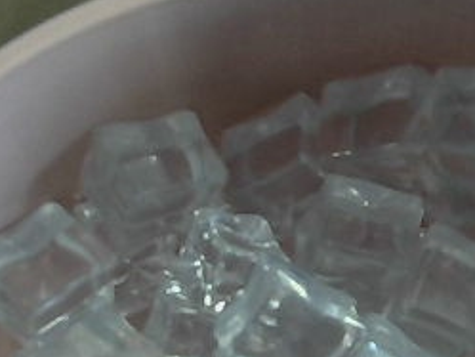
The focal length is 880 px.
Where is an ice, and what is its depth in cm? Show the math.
Position in the image: (48, 264)
Endpoints: (12, 228), (68, 312)
Size in the image = sqrt((68 - 12)^2 + (312 - 228)^2) = 101 px
Real size ≈ 2.2 cm
Distance = focal length * real size / size in the image = 880 * 2.2 / 101 = 19.2 cm
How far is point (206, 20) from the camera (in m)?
0.148
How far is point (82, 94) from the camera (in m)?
0.164
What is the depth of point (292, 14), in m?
0.151
